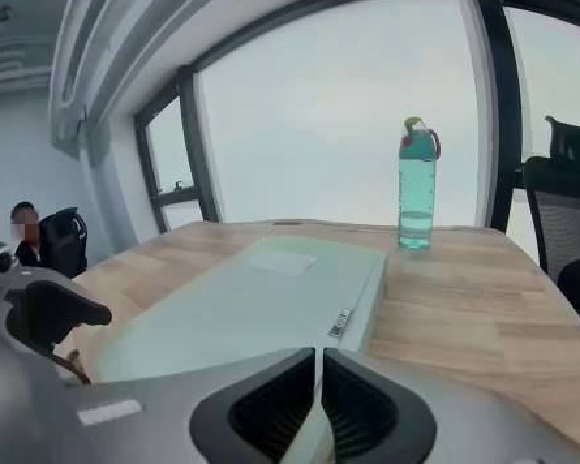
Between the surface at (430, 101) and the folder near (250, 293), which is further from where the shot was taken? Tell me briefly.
The surface at (430, 101), I'd say.
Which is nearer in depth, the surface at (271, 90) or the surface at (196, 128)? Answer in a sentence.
The surface at (271, 90) is nearer the lens.
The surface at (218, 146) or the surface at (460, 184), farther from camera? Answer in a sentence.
The surface at (218, 146) is farther.
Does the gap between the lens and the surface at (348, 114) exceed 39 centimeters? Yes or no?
yes
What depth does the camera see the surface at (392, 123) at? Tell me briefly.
Maybe 69.7 centimeters.
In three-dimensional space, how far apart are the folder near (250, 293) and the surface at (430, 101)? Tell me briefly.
Somewhere around 91.3 centimeters.
